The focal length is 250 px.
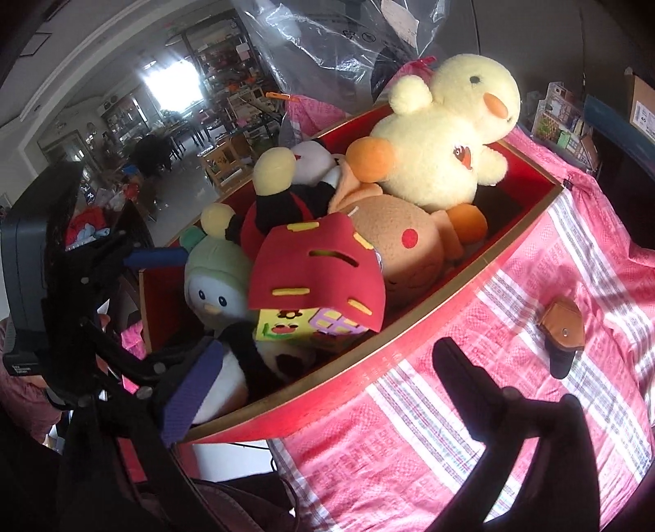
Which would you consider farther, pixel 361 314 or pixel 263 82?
pixel 263 82

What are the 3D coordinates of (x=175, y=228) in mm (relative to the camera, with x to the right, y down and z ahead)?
(-1679, -420, 2365)

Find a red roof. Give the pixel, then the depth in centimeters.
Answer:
(319, 278), 14.7 centimeters

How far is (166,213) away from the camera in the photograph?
2.66 meters

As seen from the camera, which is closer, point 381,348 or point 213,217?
point 381,348

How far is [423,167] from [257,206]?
0.16 m

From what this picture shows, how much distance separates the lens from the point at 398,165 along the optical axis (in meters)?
0.23

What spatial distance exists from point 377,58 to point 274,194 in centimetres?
40.0

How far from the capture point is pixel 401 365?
368 millimetres

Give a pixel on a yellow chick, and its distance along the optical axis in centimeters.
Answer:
[442, 135], 20.6 centimeters

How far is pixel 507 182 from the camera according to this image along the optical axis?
25.6 cm

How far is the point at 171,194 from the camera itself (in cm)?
291.7

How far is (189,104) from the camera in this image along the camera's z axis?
324.4cm

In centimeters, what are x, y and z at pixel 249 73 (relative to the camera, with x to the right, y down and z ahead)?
(-94.7, -229.8, 222.1)

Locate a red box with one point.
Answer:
[409, 327]

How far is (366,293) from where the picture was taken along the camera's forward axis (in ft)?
0.53

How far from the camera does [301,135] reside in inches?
18.87

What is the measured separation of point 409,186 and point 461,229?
0.07m

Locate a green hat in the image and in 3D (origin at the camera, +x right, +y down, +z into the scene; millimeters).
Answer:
[213,282], at (-125, 16, 253)

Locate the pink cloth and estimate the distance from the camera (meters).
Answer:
[450, 429], 0.288 meters

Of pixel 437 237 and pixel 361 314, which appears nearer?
pixel 361 314
